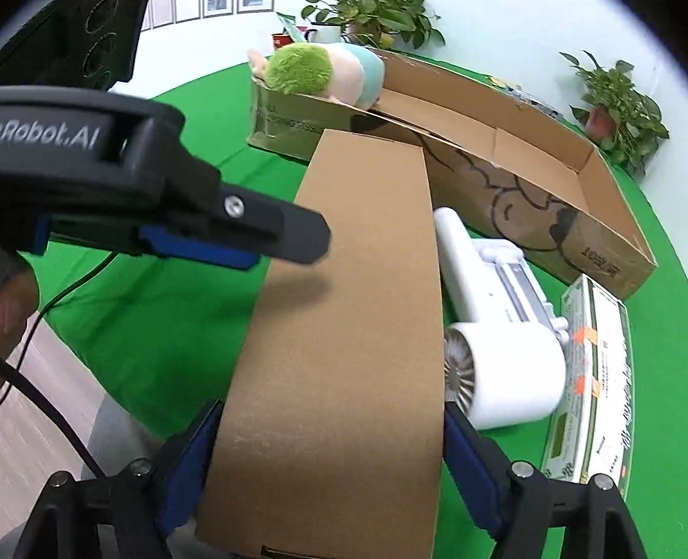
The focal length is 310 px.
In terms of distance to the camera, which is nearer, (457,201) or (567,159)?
(457,201)

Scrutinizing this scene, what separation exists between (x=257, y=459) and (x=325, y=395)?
1.25 inches

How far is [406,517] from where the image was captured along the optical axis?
7.4 centimetres

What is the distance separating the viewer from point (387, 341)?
0.384 ft

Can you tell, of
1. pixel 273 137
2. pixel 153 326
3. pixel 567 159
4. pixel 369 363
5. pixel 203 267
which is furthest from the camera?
pixel 567 159

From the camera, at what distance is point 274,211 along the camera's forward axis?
0.095 metres

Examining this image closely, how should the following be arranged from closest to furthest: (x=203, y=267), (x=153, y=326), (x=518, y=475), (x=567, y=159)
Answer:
(x=518, y=475) → (x=153, y=326) → (x=203, y=267) → (x=567, y=159)

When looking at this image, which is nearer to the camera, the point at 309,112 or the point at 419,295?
the point at 419,295

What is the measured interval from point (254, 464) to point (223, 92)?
58.6 cm

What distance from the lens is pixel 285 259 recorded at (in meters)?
0.104

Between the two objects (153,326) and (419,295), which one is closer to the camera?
(419,295)

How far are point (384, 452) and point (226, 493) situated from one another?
5.2 cm

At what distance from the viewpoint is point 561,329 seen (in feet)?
0.637

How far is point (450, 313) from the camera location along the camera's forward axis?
0.193 meters

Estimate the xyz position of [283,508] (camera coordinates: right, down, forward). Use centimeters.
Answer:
(-1.8, 6.8, 7.4)

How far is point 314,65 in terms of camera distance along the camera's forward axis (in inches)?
9.19

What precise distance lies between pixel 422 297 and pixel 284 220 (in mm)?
68

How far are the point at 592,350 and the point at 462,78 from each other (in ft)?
1.623

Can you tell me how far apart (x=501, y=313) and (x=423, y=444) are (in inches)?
4.17

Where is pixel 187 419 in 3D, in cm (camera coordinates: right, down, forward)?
(-8.5, 7.4, 14.2)

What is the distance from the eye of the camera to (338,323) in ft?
0.395

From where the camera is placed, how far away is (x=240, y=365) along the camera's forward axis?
10.5 centimetres

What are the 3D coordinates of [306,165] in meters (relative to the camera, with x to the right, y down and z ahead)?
(-0.037, -0.116, 0.303)
